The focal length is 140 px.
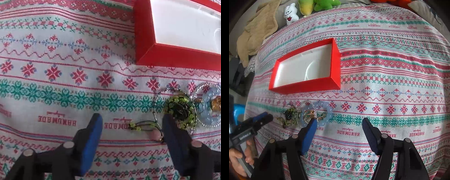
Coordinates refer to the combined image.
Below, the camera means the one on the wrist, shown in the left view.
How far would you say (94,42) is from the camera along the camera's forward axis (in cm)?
15.3

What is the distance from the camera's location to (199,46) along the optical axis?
144mm

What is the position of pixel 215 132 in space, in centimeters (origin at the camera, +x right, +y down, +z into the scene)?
(14.4, 6.4, 15.5)

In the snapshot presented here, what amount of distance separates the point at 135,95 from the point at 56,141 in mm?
96

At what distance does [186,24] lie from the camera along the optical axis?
0.481 ft

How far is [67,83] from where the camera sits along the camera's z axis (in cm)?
14.1

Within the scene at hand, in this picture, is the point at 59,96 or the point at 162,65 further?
the point at 162,65

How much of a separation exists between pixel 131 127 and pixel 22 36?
0.529 feet

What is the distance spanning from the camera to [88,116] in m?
0.15

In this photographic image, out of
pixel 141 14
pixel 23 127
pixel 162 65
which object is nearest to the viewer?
pixel 23 127

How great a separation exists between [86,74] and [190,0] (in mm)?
168

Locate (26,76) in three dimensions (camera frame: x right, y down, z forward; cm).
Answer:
(-8.8, -1.3, 13.1)

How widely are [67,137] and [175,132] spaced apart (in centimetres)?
10.1

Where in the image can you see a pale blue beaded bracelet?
[215, 105]

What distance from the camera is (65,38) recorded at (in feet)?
0.47

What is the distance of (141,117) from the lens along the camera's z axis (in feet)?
0.50

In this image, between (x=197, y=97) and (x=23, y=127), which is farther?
(x=197, y=97)

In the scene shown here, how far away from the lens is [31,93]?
0.13m

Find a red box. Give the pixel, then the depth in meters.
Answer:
[186, 55], 0.130 meters

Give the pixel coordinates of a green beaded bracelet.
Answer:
(180, 109)
